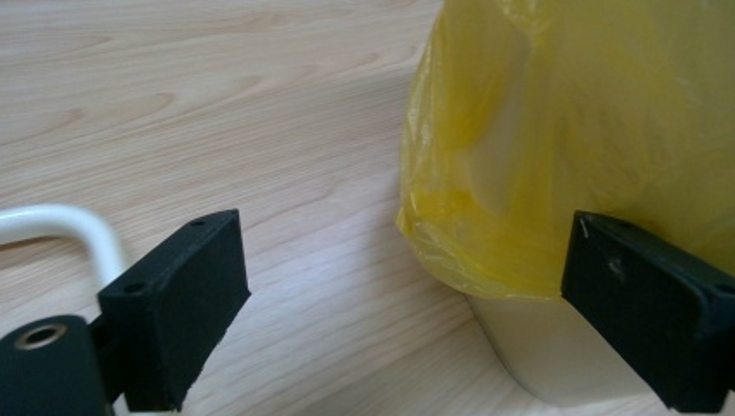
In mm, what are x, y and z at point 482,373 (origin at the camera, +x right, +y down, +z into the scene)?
(44, 63, 143)

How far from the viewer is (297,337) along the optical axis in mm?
139

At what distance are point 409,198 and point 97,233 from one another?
0.123m

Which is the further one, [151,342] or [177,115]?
[177,115]

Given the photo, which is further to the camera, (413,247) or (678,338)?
(413,247)

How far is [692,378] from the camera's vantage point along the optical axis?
61mm

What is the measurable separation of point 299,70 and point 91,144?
0.120 m

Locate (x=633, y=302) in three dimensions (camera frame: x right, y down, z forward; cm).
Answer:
(5.1, 1.8, 7.2)

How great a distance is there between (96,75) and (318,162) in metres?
0.131

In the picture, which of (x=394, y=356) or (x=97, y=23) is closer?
(x=394, y=356)

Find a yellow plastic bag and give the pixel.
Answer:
[555,130]

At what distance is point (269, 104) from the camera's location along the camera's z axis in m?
0.211

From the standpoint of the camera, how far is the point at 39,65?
0.198m

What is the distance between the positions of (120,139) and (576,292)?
7.77 inches

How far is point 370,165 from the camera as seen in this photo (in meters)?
0.197

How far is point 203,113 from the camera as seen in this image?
0.198 metres

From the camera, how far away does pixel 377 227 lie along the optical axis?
17.4cm

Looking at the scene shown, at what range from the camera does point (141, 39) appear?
8.89 inches
